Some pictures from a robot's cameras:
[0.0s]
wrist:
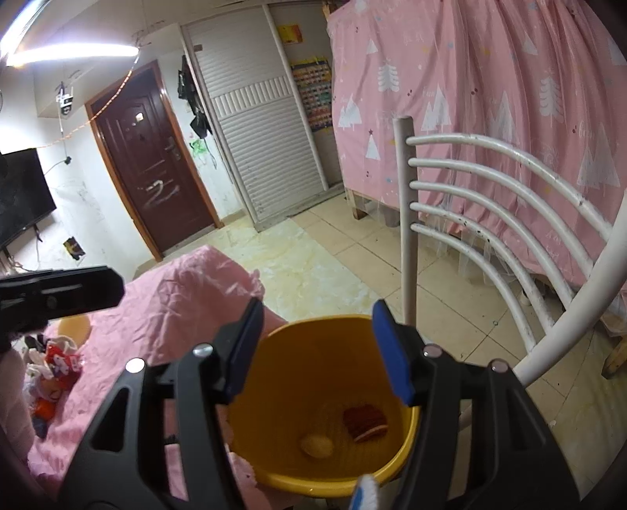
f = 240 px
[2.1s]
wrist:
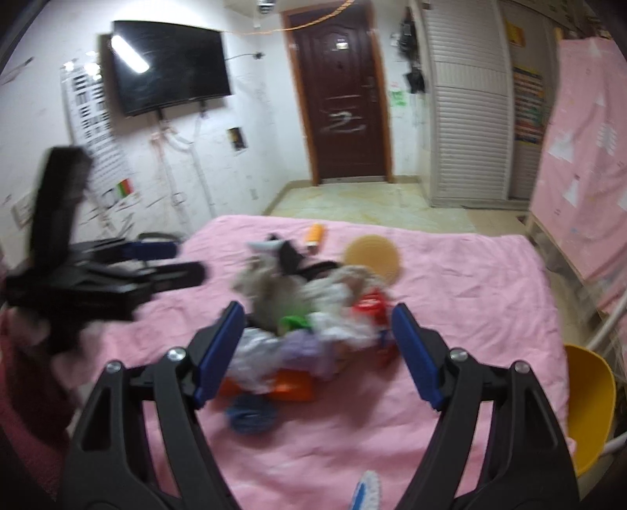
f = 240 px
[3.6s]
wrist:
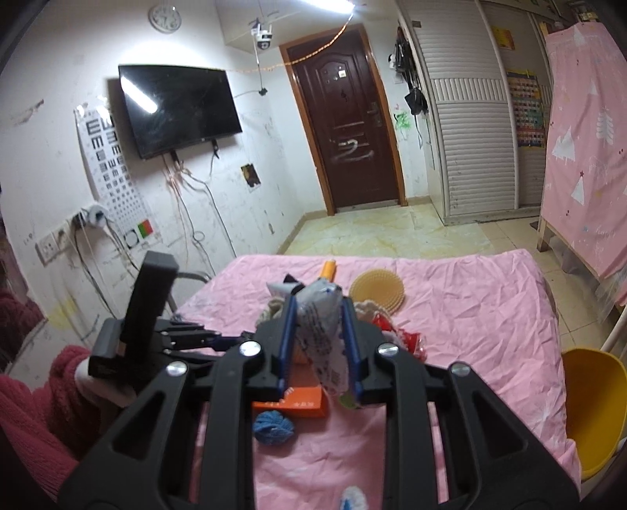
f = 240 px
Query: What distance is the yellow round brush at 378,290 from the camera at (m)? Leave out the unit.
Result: 0.290
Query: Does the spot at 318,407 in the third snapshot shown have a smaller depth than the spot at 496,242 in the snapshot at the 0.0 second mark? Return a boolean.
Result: True
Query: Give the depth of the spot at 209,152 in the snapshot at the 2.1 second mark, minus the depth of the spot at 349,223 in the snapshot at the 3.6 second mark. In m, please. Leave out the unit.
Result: -1.082
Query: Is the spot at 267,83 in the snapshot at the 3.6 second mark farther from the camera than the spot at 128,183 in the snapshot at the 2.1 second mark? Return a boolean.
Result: True
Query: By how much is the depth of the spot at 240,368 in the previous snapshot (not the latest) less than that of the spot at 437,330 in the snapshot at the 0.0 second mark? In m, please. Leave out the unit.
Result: 0.740
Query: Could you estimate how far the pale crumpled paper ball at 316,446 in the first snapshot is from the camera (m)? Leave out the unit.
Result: 0.311
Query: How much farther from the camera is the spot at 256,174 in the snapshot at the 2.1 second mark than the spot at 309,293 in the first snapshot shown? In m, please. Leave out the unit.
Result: 0.702
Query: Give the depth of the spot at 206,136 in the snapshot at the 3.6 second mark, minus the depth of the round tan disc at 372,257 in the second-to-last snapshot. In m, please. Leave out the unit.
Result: 1.004
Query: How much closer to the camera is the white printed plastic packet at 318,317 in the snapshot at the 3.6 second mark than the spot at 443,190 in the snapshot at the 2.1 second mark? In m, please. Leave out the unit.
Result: 1.699
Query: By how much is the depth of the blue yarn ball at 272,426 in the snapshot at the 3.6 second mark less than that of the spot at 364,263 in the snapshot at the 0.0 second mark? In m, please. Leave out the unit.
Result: 1.225
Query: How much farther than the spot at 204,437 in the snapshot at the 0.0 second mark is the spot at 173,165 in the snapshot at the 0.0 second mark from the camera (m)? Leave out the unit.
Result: 2.026
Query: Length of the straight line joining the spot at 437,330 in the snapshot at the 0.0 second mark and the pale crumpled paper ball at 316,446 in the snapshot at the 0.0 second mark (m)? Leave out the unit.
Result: 0.766
